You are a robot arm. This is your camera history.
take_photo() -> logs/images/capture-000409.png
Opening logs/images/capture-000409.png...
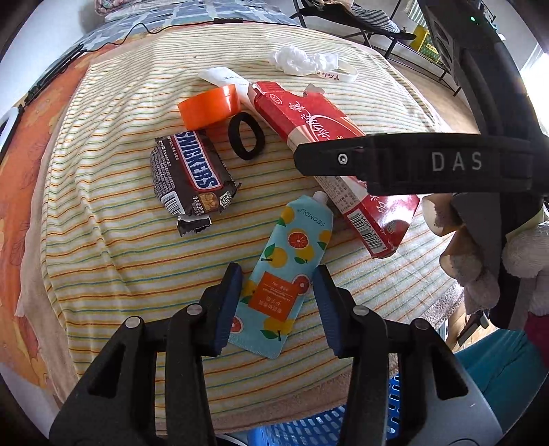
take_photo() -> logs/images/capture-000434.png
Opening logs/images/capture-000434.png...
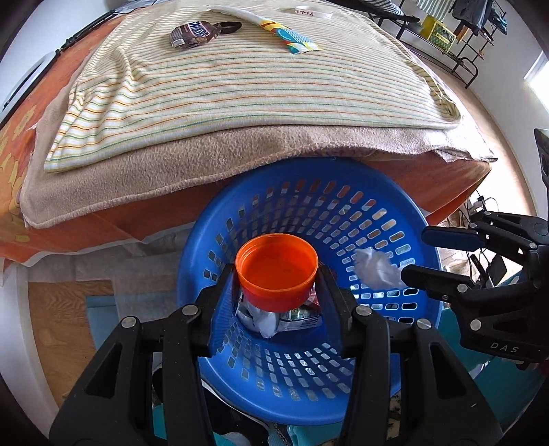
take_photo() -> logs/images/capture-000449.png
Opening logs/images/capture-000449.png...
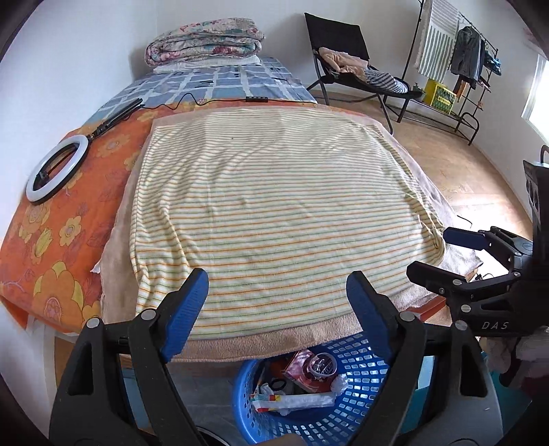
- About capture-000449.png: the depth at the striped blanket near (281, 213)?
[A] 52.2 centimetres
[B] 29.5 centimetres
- [B] 29.5 centimetres
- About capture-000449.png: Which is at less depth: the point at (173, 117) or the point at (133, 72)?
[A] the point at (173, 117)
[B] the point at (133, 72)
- [A] the point at (173, 117)
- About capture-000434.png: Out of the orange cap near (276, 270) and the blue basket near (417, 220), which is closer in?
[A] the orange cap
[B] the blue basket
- [A] the orange cap
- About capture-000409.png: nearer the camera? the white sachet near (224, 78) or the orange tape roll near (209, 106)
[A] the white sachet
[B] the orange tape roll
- [B] the orange tape roll
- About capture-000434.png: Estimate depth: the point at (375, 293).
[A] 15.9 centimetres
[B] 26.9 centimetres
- [B] 26.9 centimetres
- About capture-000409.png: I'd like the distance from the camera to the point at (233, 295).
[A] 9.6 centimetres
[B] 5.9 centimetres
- [A] 9.6 centimetres
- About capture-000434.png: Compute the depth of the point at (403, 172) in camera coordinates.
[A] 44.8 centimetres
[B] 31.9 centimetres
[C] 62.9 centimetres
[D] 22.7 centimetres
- [D] 22.7 centimetres
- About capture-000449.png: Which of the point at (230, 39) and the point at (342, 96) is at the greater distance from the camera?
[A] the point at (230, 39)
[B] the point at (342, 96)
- [B] the point at (342, 96)
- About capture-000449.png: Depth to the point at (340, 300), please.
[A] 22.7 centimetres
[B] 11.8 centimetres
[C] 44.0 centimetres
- [A] 22.7 centimetres
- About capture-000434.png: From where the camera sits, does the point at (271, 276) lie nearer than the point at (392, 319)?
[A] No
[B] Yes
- [B] Yes
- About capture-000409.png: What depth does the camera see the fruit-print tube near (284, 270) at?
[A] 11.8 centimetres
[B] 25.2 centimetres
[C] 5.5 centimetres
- [A] 11.8 centimetres
